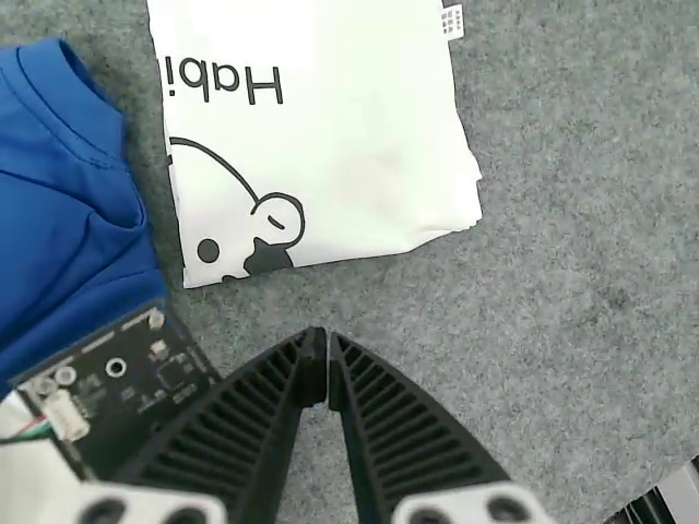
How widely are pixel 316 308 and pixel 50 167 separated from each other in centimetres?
13.3

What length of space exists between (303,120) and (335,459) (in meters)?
0.169

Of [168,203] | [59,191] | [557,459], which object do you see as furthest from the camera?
[557,459]

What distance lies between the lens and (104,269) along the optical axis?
221 millimetres

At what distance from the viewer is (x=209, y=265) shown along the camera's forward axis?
227 mm

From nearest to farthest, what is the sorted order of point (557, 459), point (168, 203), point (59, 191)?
point (59, 191) < point (168, 203) < point (557, 459)

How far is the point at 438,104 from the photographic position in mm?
242

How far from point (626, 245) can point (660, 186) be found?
4.3 centimetres

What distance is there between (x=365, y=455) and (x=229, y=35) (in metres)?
0.212

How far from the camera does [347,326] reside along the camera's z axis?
252 millimetres

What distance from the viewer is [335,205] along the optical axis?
0.239m

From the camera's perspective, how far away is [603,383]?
0.277 metres

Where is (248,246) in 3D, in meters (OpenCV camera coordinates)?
(-0.052, -0.008, 0.230)

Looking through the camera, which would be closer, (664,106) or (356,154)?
(356,154)

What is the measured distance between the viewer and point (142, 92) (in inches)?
9.48

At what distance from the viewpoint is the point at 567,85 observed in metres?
0.286

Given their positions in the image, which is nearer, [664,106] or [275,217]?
[275,217]

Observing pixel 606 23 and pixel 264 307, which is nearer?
pixel 264 307

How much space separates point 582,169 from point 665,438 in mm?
160

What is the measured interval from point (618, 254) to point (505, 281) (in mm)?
72

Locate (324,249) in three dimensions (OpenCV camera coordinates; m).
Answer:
(-0.017, -0.006, 0.237)

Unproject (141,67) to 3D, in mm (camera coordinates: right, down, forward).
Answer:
(-107, -96, 242)

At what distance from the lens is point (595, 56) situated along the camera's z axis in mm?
291
